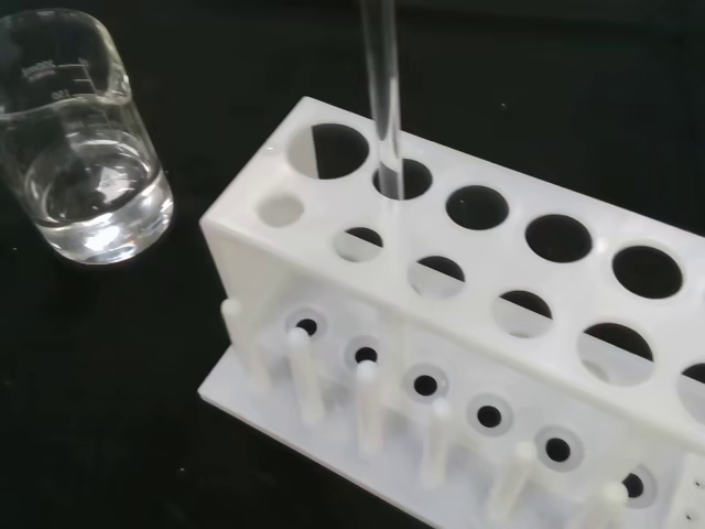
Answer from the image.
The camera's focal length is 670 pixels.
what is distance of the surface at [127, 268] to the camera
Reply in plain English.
About 12.9 in.
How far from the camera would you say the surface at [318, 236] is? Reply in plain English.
Its depth is about 8.8 in.
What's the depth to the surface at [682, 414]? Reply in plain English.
I'd estimate 7.2 in.
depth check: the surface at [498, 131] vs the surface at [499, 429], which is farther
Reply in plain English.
The surface at [498, 131] is deeper.
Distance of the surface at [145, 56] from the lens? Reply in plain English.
It's 16.4 in away.
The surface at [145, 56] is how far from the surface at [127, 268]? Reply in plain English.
Estimated: 6.3 in.
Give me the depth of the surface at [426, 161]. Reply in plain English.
Approximately 9.5 in.
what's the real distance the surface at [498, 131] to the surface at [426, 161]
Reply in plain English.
My estimate is 5.6 in.
